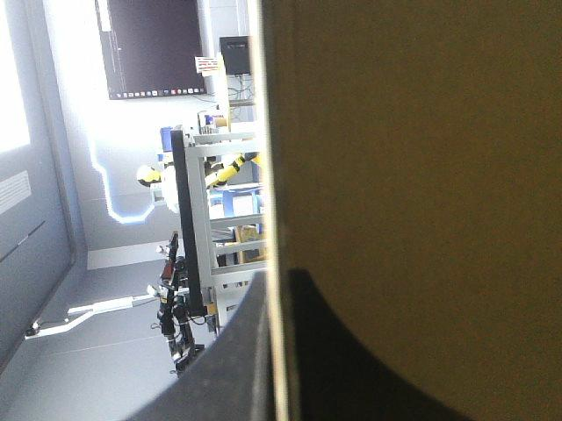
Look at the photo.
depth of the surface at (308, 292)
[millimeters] 101 mm
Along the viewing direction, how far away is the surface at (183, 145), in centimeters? 205.8 cm
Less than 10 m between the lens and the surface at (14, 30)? Yes
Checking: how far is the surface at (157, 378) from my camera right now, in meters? 3.849 m
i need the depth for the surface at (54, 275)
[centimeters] 488.6 cm
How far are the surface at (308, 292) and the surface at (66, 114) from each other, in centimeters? 544.3 cm
